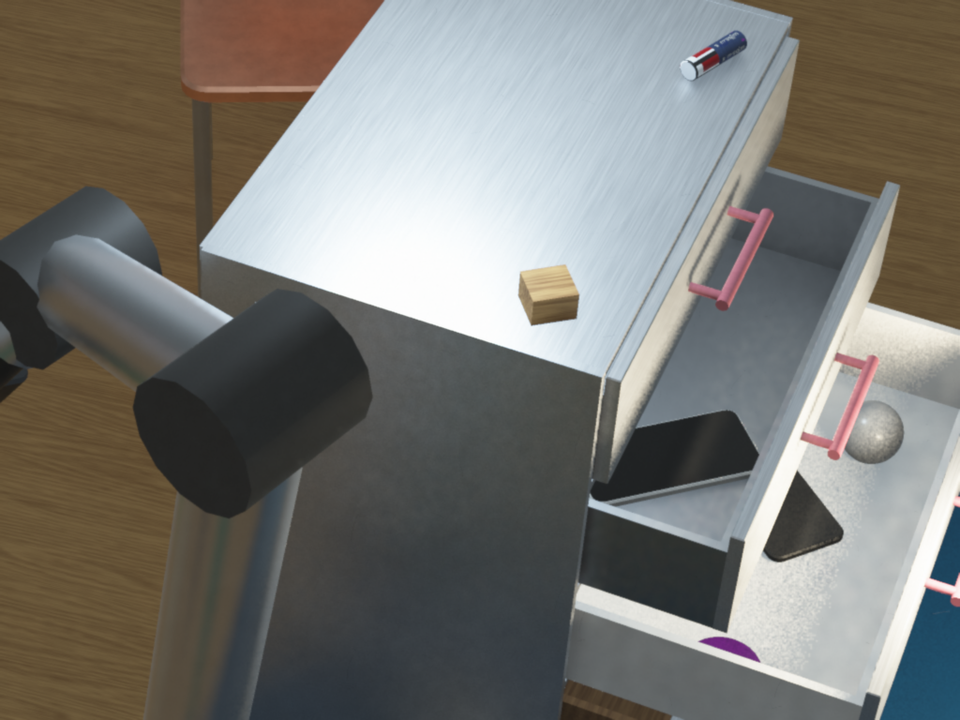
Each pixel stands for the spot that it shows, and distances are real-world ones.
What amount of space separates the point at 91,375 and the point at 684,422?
1982mm

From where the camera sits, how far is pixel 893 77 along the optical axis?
4.53m

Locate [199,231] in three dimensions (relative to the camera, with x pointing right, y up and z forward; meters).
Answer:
(-0.451, 0.207, 3.849)

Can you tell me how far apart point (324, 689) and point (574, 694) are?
0.22 meters

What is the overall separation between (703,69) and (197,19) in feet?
6.31

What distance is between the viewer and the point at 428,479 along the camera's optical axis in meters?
1.87

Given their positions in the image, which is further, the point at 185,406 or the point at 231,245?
the point at 231,245

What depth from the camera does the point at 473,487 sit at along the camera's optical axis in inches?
72.91

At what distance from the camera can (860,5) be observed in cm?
469.5

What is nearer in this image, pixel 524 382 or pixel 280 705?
pixel 524 382

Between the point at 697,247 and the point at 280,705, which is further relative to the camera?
the point at 280,705

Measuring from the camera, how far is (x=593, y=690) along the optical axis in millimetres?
2125

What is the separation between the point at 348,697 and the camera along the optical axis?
2092 millimetres

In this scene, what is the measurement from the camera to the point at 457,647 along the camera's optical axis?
78.28 inches

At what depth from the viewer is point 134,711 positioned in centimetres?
336.3

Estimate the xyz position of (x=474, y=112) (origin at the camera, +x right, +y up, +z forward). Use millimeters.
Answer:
(-4, 199, 1935)

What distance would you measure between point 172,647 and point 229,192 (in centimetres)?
256.6
